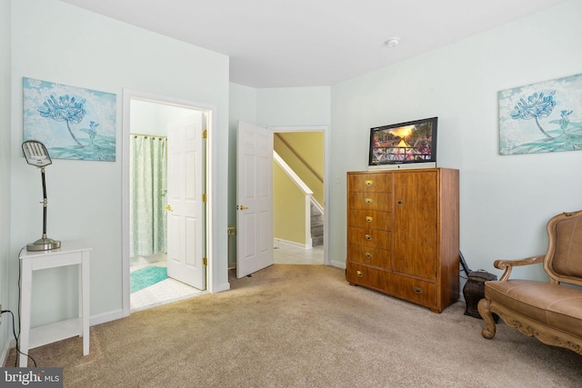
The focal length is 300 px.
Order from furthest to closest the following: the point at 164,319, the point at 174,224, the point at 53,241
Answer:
the point at 174,224 > the point at 164,319 > the point at 53,241

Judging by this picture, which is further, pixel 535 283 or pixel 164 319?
pixel 164 319

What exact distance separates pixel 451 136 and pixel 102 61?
3415mm

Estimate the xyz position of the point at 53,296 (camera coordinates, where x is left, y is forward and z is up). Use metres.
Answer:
(1.87, 2.34, -0.81)

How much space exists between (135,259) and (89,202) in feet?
8.27

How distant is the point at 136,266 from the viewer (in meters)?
4.38

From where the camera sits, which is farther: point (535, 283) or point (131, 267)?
point (131, 267)

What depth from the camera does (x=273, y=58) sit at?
3.46 meters

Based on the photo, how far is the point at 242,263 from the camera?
12.8 ft

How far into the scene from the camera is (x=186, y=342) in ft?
7.32

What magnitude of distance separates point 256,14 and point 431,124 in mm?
2010

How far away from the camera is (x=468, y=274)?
9.15 feet

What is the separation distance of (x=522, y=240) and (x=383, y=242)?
120 cm

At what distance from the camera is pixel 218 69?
10.9 ft

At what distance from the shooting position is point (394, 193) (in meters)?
3.05

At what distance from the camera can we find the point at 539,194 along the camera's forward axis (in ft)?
8.39

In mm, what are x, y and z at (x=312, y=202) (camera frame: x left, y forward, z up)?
(-436, 6051, -167)

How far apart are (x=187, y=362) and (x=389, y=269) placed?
6.82 feet

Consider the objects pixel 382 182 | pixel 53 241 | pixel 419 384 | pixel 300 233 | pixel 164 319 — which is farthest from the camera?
pixel 300 233

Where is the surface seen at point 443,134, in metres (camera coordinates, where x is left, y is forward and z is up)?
(-1.64, 3.21, 0.65)

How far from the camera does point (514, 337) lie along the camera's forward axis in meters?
2.28

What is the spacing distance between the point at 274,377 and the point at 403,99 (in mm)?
3205

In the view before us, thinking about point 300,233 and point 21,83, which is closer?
point 21,83
